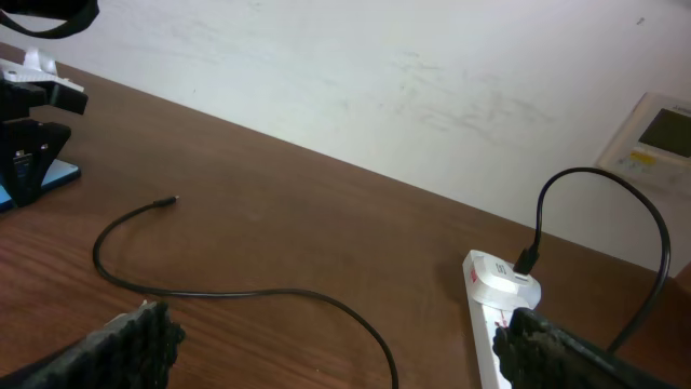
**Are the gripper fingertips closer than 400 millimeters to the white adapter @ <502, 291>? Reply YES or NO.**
YES

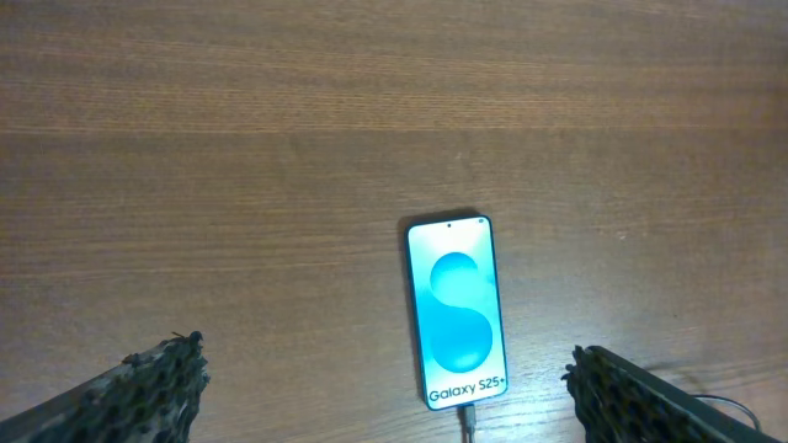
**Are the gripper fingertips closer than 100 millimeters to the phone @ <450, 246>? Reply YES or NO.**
NO

